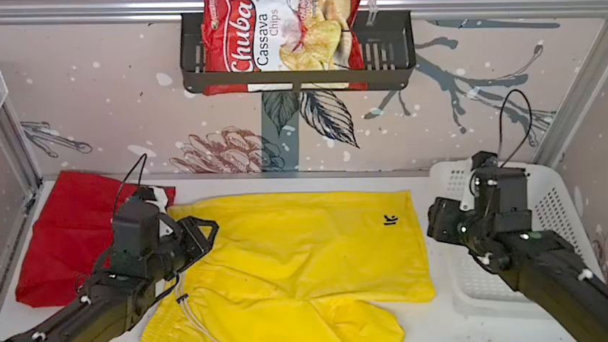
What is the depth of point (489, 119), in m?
1.198
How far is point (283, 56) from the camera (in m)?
0.913
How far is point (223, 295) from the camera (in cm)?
101.3
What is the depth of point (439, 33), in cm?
104.0
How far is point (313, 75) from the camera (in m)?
0.911
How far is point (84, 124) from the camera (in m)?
1.188
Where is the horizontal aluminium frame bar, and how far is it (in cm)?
(483, 9), 96.7 cm
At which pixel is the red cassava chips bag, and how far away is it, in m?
(247, 30), 0.910 m
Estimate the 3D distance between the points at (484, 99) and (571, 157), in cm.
25.2
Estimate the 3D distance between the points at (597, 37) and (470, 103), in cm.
25.3
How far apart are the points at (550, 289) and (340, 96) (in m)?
0.677
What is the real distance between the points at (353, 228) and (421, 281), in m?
0.181
